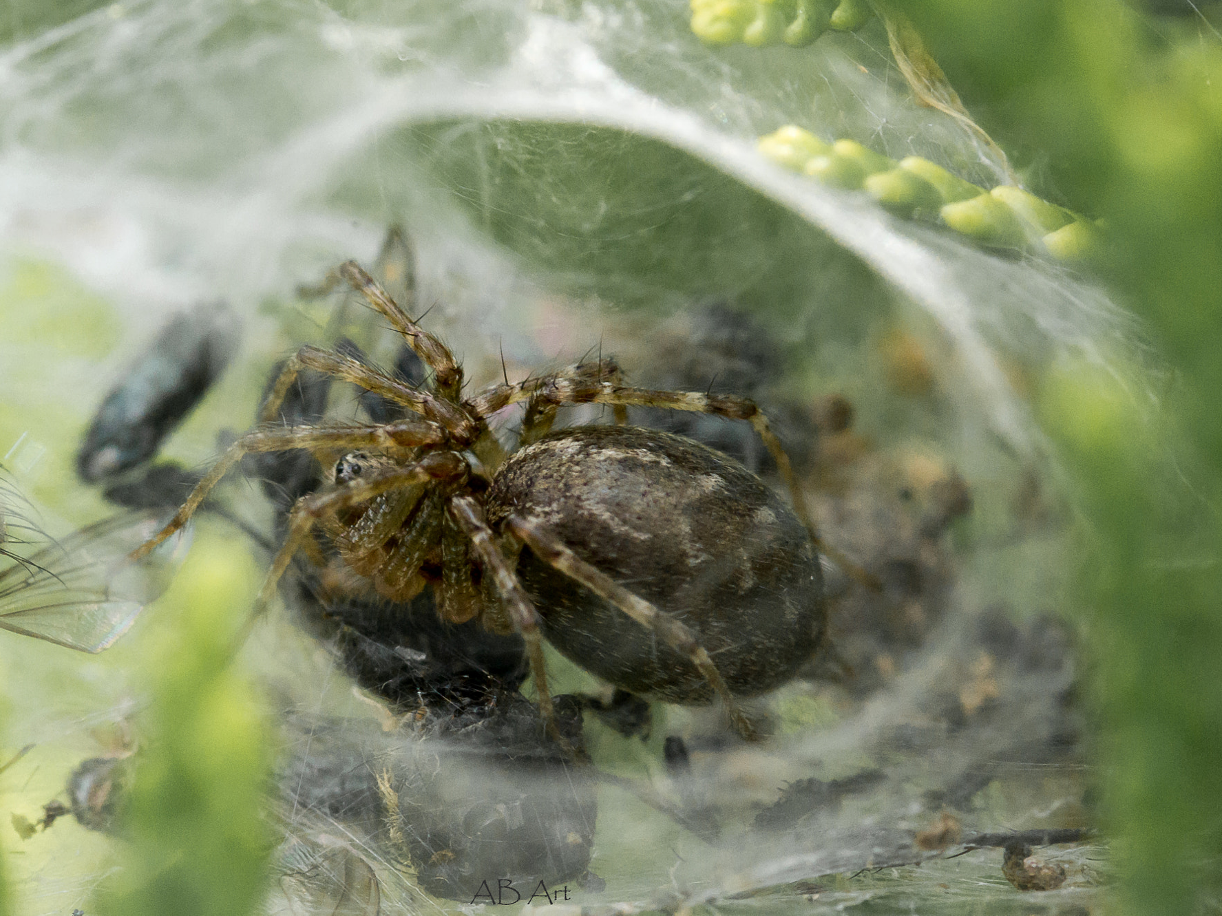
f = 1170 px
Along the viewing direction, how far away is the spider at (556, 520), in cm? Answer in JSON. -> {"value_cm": 2}
